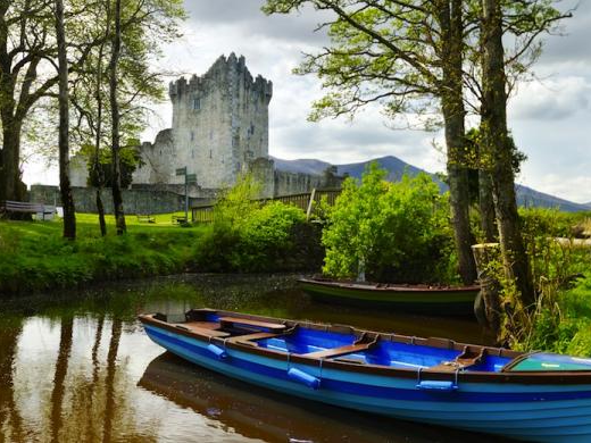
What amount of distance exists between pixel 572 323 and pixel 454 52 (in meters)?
5.09

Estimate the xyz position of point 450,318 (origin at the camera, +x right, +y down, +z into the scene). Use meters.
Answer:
(3.83, 2.41, 14.31)

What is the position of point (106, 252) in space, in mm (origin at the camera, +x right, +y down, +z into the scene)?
(-7075, 1168, 21145)

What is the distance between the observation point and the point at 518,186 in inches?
420

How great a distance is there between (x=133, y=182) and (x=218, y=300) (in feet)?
151

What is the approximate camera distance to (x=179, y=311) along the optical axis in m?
15.4

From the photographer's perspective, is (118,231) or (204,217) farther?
(204,217)

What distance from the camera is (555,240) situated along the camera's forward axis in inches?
389

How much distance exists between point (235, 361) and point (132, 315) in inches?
264

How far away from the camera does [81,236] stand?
21437mm

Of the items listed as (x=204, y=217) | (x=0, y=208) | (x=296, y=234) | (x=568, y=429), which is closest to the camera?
(x=568, y=429)

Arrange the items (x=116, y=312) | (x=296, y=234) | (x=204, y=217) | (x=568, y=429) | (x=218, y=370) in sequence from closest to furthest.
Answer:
(x=568, y=429) → (x=218, y=370) → (x=116, y=312) → (x=296, y=234) → (x=204, y=217)

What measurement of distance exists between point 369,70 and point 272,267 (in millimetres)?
13392

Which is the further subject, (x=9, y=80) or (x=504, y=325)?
(x=9, y=80)

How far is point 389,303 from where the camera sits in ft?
49.0

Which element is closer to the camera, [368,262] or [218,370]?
[218,370]

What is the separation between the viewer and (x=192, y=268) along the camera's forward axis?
24.5 m

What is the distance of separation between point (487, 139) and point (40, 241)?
15.6 meters

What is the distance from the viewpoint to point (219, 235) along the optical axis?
2504cm

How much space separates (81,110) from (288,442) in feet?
62.3

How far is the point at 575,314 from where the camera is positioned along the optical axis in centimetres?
881

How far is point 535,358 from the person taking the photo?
6772 millimetres

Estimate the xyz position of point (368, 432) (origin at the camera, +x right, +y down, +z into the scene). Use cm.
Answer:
(91, 263, 718)
